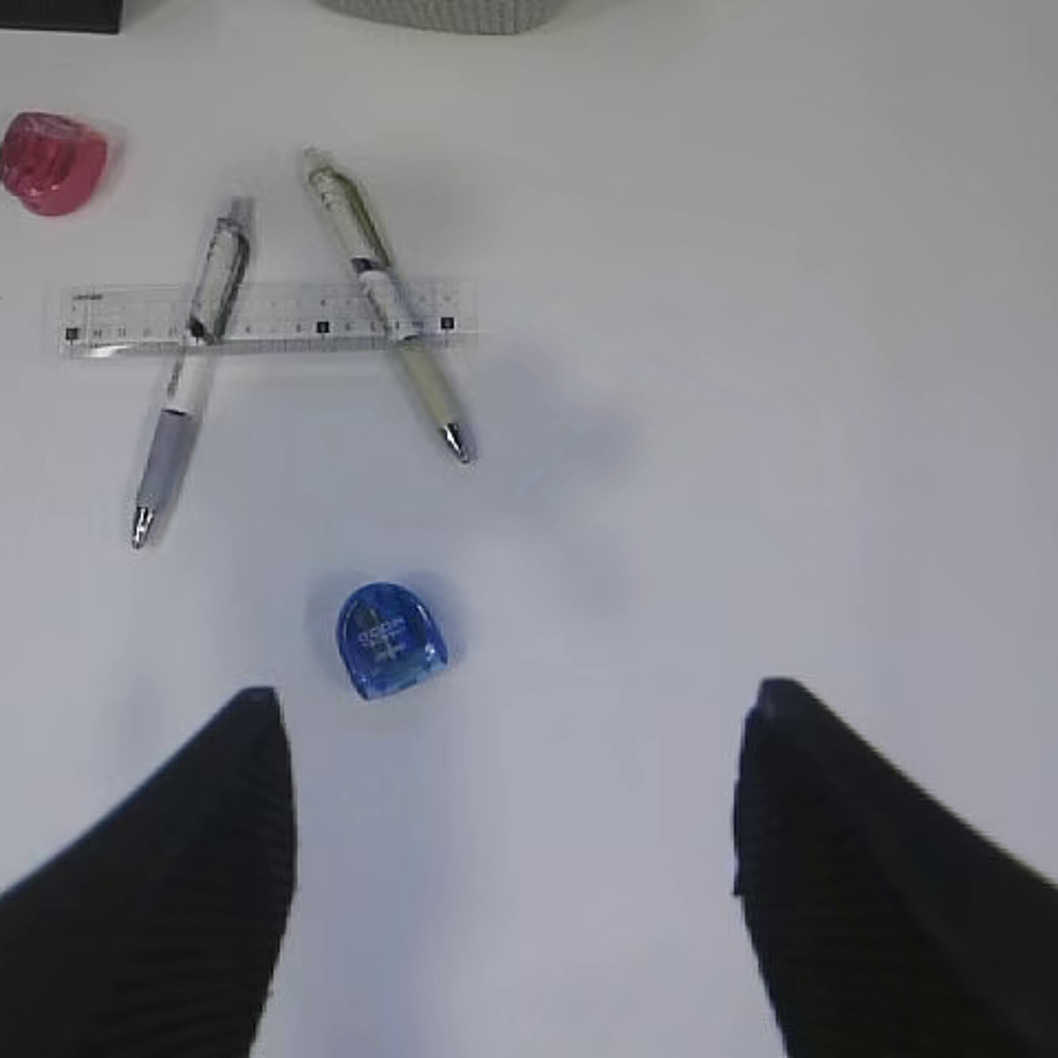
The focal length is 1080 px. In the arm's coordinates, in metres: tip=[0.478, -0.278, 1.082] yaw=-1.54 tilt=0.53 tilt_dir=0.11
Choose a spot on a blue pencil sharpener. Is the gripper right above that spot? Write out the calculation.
Blue pencil sharpener: pixel (393, 651)
Where the gripper would land: (529, 634)
Gap right in the picture ≈ -0.050 m
Gap up in the picture ≈ -0.005 m
Picture right, in the arm's axes = (cos(yaw), sin(yaw)) = (cos(-1.54), sin(-1.54)) = (0.031, -1.000)
Picture up, in the arm's axes = (-sin(yaw), cos(yaw)) = (1.000, 0.031)
Move = gap right × picture right + gap up × picture up = -0.050 × (0.031, -1.000) + (-0.005) × (1.000, 0.031) = (-0.007, 0.050) m
Goal = tip + move = (0.478, -0.278) + (-0.007, 0.050) = (0.471, -0.228) m
Distance to move = √((-0.007)² + 0.050²) = 0.050 m
Lined up (within 0.02 m)? 0.050 ≥ 0.02, so no
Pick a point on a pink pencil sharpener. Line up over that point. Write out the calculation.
Pink pencil sharpener: pixel (51, 155)
Where the gripper would land: (529, 634)
Gap right in the picture ≈ -0.192 m
Gap up in the picture ≈ 0.194 m
Picture right, in the arm's axes = (cos(yaw), sin(yaw)) = (cos(-1.54), sin(-1.54)) = (0.031, -1.000)
Picture up, in the arm's axes = (-sin(yaw), cos(yaw)) = (1.000, 0.031)
Move = gap right × picture right + gap up × picture up = -0.192 × (0.031, -1.000) + 0.194 × (1.000, 0.031) = (0.188, 0.198) m
Goal = tip + move = (0.478, -0.278) + (0.188, 0.198) = (0.666, -0.080) m
Distance to move = √(0.188² + 0.198²) = 0.273 m
Already lined up (within 0.02 m)? 0.273 ≥ 0.02, so no
